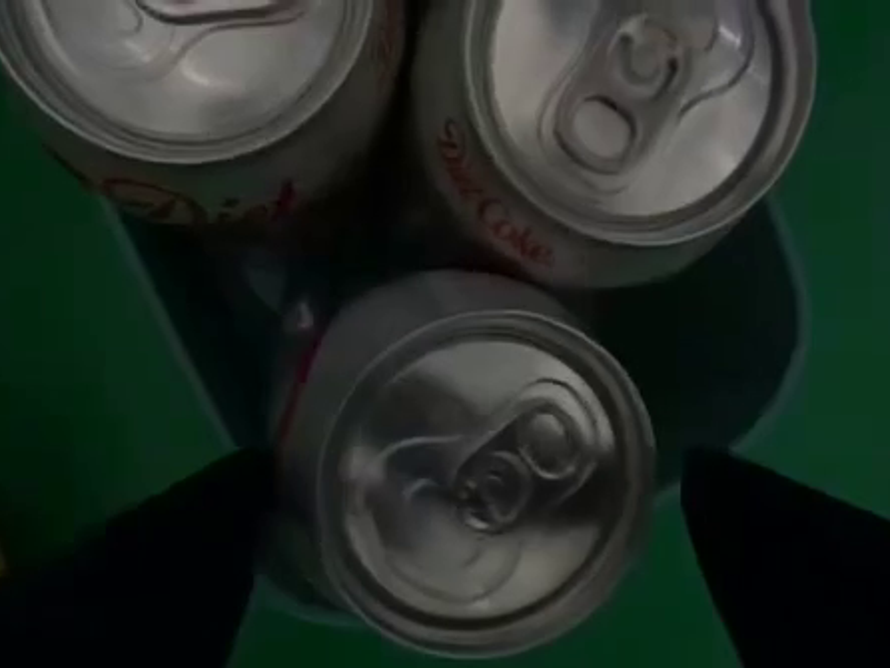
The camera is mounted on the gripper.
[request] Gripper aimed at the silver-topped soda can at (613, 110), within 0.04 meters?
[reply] no
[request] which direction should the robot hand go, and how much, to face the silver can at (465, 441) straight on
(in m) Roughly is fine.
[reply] Roughly 0.00 meters to the right and 0.01 meters up.
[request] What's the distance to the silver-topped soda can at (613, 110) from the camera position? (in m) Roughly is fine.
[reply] 0.09 meters from the camera.
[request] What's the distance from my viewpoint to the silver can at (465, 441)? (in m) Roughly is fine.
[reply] Depth: 0.10 meters.
